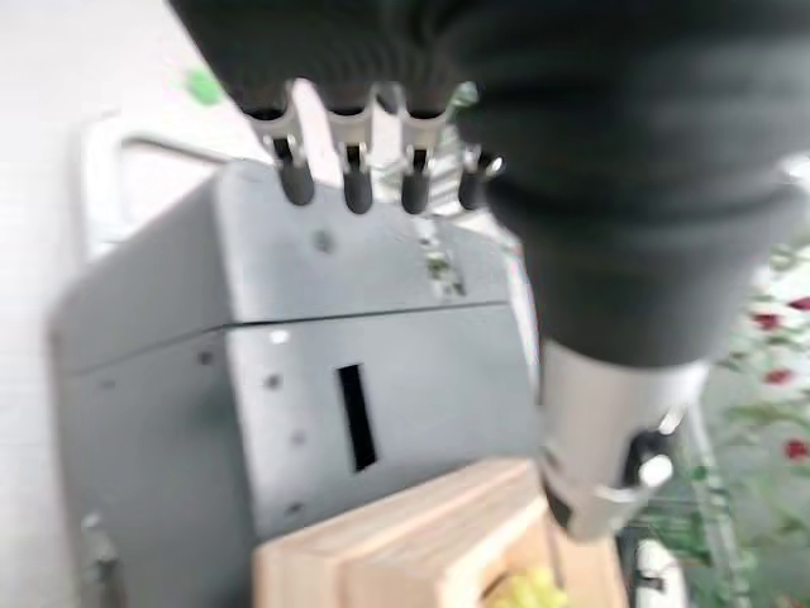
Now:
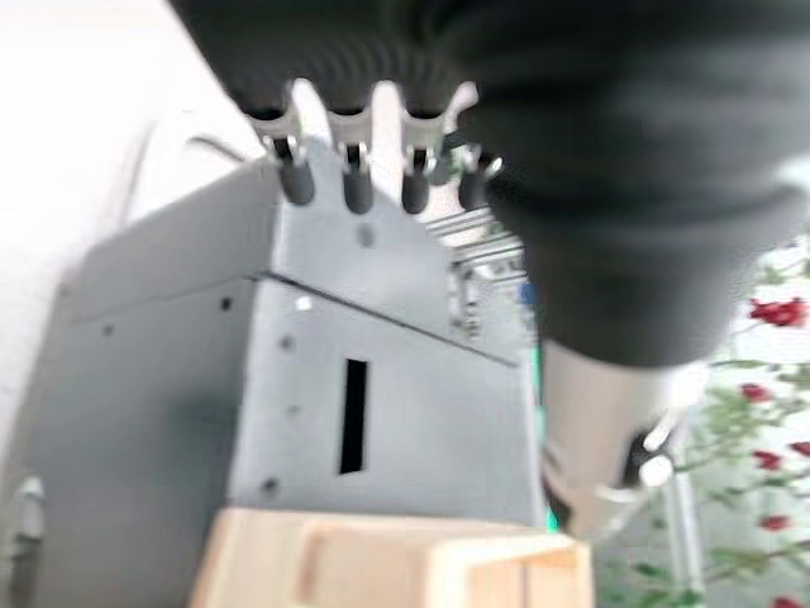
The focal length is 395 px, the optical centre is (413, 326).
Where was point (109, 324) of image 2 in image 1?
[106, 379]
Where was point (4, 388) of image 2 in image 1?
[29, 443]
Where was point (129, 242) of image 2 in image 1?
[96, 290]
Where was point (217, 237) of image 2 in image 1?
[177, 285]
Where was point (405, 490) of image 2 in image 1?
[419, 463]
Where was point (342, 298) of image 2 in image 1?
[316, 313]
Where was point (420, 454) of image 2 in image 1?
[426, 425]
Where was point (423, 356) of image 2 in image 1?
[410, 334]
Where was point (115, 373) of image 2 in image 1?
[128, 425]
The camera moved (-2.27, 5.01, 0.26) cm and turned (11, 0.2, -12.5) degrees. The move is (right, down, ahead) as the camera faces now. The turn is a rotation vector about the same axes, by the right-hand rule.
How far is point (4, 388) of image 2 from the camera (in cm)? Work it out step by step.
Same point in image 1: (29, 443)
Lens distortion: small
Without the rotation = (29, 443) rotated by (-11, -0.2, 12.5) degrees = (-22, 436)
Shift in y = 436 - 388 = 48 px
Pixels from centre = 436 - 326 = 110 px
Depth = (focal length * move down - pixels from centre * move ahead) / shift = (395 * 5.01 - 110 * 0.26) / 48 = (1978.95 - 28.6) / 48 = 1950.35 / 48 = 40.6 cm
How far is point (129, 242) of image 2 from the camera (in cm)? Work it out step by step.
Same point in image 1: (96, 290)
Lens distortion: small
Without the rotation = (96, 290) rotated by (-11, -0.2, 12.5) degrees = (106, 298)
Shift in y = 298 - 242 = 56 px
Pixels from centre = 298 - 326 = -28 px
Depth = (focal length * move down - pixels from centre * move ahead) / shift = (395 * 5.01 - (-28) * 0.26) / 56 = (1978.95 - (-7.28)) / 56 = 1986.23 / 56 = 35.5 cm
